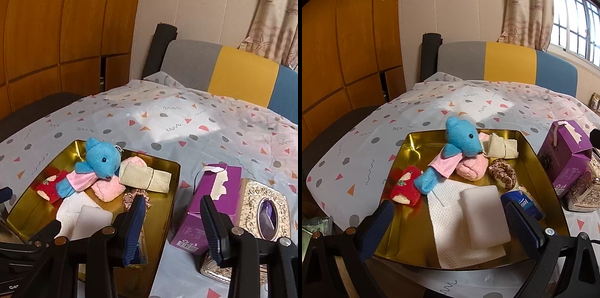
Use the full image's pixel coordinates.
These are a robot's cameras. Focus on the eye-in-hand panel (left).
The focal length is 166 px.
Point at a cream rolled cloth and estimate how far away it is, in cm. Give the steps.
Pixel: (144, 177)
Endpoints: (142, 189), (147, 166)
Size in the image = sqrt((147 - 142)**2 + (189 - 166)**2) = 24 px
Physical size ~ 4.6 cm
Depth = focal length * physical size / size in the image = 166 * 4.6 / 24 = 31.8 cm
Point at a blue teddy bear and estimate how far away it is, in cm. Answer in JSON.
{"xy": [101, 161], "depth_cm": 27.6}
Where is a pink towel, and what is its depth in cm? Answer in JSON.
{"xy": [108, 189], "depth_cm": 28.7}
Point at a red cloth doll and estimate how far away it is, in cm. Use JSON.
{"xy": [51, 185], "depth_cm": 26.4}
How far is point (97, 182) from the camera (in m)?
0.290
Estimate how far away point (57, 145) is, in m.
0.423
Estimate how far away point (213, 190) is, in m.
0.210
